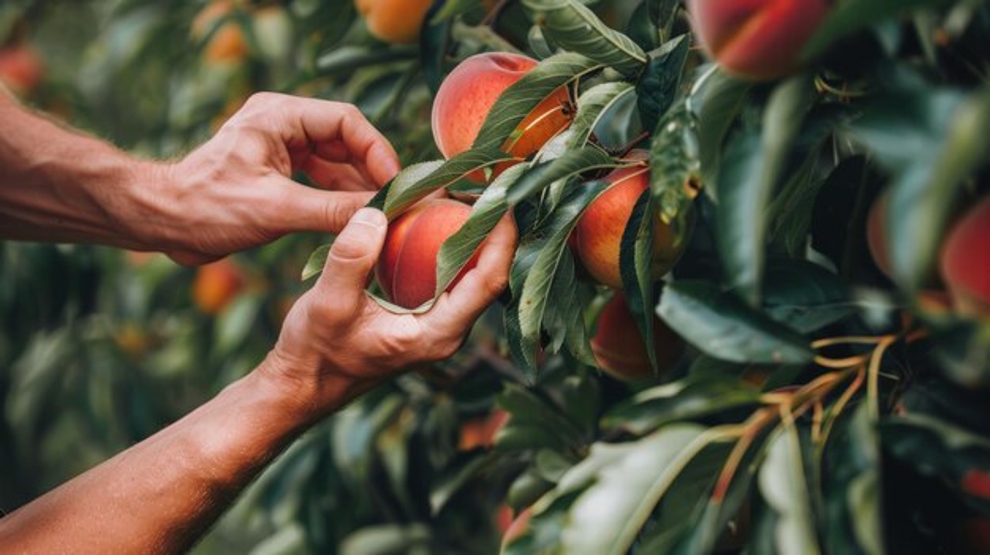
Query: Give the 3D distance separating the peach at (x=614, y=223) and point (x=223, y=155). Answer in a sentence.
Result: The peach at (x=614, y=223) and point (x=223, y=155) sit about 29.8 cm from each other.
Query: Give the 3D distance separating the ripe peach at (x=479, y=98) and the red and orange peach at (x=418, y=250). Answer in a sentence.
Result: The ripe peach at (x=479, y=98) and the red and orange peach at (x=418, y=250) sit about 9.0 cm from each other.
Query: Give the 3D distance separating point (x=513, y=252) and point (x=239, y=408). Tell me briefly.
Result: Point (x=513, y=252) and point (x=239, y=408) sit about 20.5 cm from each other.
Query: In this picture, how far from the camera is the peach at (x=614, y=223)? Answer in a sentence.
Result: The peach at (x=614, y=223) has a depth from the camera of 98.5 cm.
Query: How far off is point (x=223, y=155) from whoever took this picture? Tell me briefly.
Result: Point (x=223, y=155) has a depth from the camera of 117.1 cm.
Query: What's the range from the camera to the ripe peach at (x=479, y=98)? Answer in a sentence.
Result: The camera is separated from the ripe peach at (x=479, y=98) by 102.9 cm.
